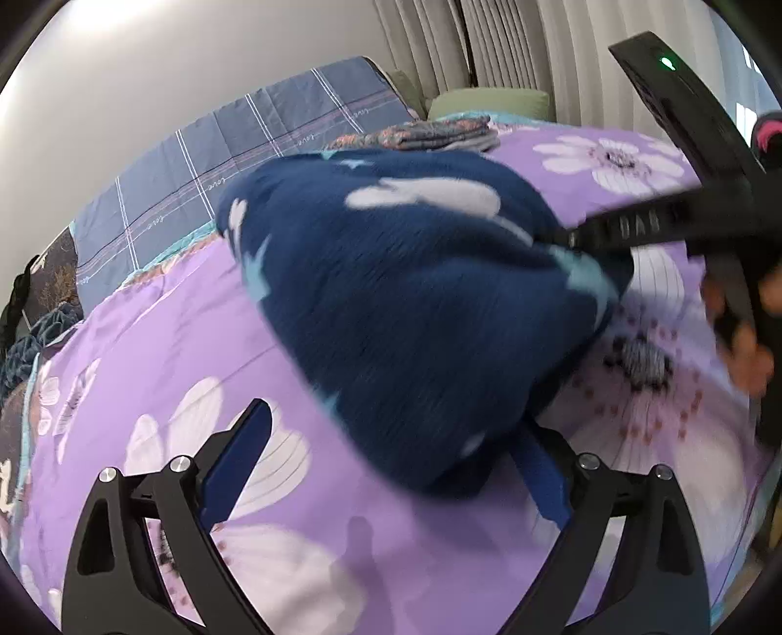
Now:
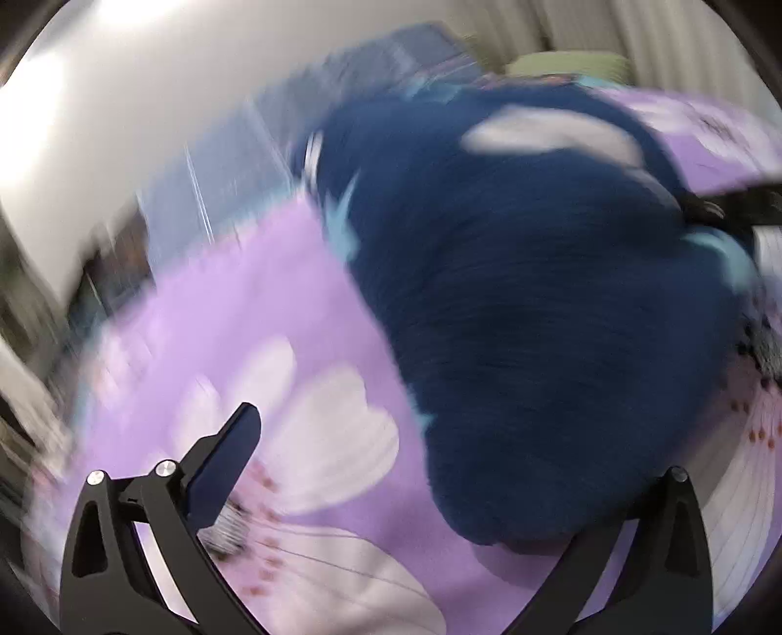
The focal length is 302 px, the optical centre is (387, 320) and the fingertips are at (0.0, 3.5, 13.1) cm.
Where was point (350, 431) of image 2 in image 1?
[272, 451]
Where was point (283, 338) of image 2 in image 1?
[213, 374]
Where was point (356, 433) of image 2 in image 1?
[277, 452]
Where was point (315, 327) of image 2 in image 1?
[239, 363]
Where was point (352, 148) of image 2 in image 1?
[267, 214]
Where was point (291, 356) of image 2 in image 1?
[220, 390]
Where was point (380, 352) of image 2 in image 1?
[294, 385]
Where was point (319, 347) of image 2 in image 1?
[243, 379]
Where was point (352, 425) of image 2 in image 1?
[274, 446]
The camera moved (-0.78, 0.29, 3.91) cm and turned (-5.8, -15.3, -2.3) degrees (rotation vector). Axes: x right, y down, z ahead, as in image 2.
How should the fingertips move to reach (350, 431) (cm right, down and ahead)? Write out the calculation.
Match in image 1: (272, 451)
Lens distortion: too large to triangulate
Depth by eye: about 14.4 cm
Right of the camera: about -1.9 cm
Down from the camera: about 5.6 cm
From the fingertips = (right, down, depth) - fingertips = (-1.9, 5.6, 14.4) - (0.0, 3.5, 13.1) = (-1.9, 2.1, 1.3) cm
Is that point where the fingertips would close? no
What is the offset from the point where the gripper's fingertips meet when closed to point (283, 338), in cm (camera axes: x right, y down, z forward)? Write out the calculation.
Match in image 1: (213, 374)
Lens distortion: too large to triangulate
Depth by eye: about 22.1 cm
Right of the camera: about -7.9 cm
Down from the camera: about 1.4 cm
From the fingertips = (right, down, depth) - fingertips = (-7.9, 1.4, 22.1) - (0.0, 3.5, 13.1) = (-7.9, -2.1, 9.0) cm
Is that point where the fingertips would close? no
